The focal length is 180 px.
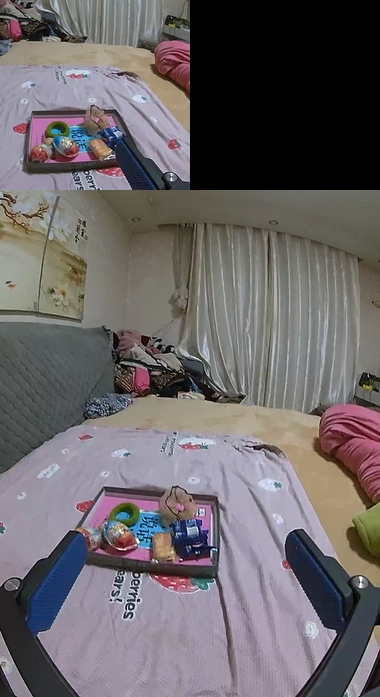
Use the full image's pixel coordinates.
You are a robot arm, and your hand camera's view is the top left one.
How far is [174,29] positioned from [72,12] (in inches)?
70.57

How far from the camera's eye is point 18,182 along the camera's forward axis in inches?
13.81

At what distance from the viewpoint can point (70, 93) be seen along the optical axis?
74.9cm

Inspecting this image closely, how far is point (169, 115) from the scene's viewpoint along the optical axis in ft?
2.283

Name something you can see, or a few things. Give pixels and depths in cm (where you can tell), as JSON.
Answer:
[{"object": "wrapped biscuit", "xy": [100, 147], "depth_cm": 46.8}, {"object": "shallow tray", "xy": [28, 143], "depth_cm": 45.0}, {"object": "green ring", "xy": [56, 128]}, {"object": "toy egg", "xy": [65, 145], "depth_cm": 43.9}]

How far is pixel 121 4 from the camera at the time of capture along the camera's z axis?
2662 millimetres

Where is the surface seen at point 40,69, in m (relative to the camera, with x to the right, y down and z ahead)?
(-0.301, -0.145, 0.954)

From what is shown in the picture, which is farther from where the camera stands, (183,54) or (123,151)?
(183,54)

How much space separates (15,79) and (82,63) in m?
0.508

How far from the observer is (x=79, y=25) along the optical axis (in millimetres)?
2622

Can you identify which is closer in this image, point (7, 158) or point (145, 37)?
point (7, 158)

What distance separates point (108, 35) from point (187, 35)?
1367mm

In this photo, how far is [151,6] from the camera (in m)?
2.833

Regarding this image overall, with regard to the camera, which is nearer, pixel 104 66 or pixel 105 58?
pixel 104 66

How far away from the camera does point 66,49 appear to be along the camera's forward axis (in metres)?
1.484

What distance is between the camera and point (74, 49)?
59.09 inches

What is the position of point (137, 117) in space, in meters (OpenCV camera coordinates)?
(0.166, 0.083, 0.670)

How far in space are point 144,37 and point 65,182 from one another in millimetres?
3109
